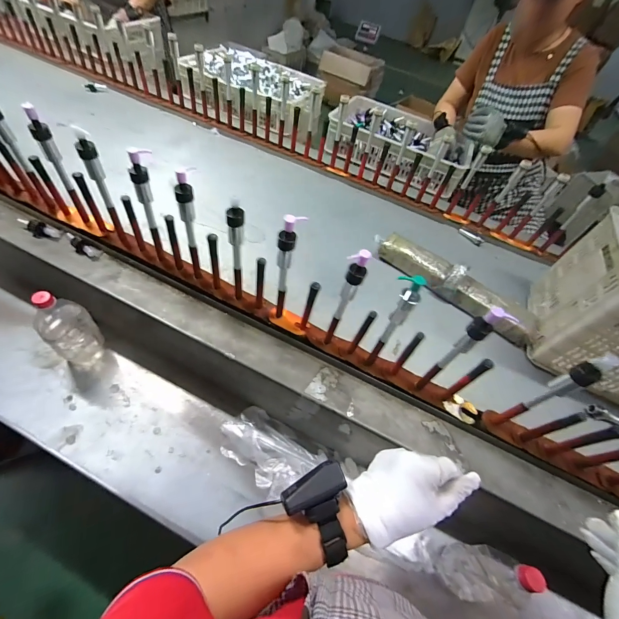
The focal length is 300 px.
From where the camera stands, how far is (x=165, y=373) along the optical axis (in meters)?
0.731

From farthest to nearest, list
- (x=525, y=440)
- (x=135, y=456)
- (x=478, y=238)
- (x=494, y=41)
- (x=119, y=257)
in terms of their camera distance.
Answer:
(x=494, y=41) → (x=478, y=238) → (x=119, y=257) → (x=135, y=456) → (x=525, y=440)

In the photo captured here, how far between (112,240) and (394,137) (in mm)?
1095

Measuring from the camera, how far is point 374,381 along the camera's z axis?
0.608 meters

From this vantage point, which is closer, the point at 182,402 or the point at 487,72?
the point at 182,402

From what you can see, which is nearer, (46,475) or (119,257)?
(119,257)

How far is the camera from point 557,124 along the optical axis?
3.162ft

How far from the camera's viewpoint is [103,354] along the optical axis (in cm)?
73.6

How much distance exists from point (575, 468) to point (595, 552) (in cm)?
19.9

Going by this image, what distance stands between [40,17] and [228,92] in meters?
0.795

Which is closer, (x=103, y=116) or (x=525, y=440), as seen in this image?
(x=525, y=440)

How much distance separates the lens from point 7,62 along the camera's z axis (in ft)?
3.672

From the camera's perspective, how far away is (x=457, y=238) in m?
0.986

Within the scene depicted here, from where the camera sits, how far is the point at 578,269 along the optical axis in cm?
70.0

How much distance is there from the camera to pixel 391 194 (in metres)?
1.022

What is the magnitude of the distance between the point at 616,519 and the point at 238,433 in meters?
0.605

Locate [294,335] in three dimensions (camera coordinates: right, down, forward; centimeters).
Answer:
(-3.1, 5.3, 62.7)

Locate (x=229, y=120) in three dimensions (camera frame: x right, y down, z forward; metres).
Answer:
(-0.283, -0.670, 1.075)

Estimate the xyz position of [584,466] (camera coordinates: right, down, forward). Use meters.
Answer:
(0.495, 0.283, 0.547)

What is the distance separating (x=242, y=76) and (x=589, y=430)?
1525 millimetres

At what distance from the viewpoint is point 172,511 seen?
575mm

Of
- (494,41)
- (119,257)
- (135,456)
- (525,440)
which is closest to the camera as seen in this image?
(525,440)

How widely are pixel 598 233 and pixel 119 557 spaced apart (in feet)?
5.712
